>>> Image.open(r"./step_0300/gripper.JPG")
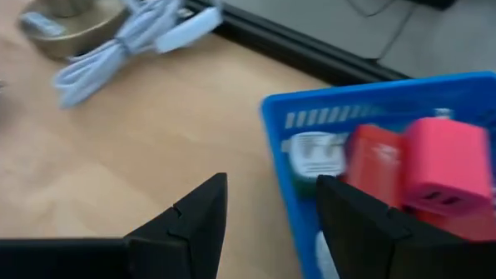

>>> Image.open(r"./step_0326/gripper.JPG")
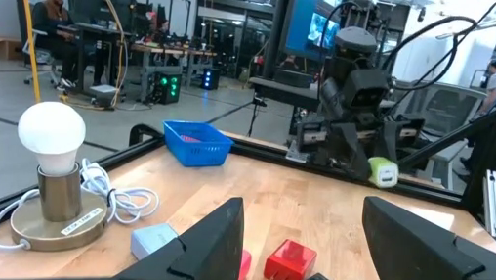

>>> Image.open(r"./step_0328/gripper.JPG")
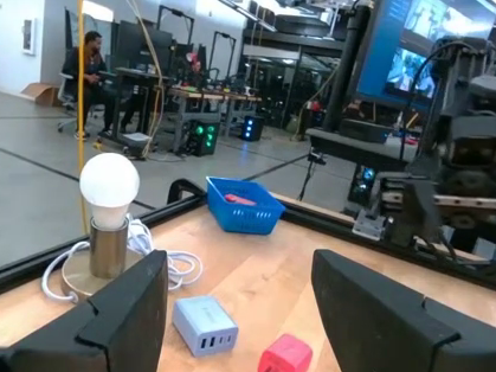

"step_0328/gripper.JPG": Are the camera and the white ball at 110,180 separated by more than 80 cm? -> No.
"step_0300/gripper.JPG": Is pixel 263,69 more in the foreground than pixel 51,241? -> No.
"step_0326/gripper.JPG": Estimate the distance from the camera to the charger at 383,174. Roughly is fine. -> 37 cm.
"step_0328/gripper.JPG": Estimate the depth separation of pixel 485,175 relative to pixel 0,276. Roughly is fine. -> 7 cm.
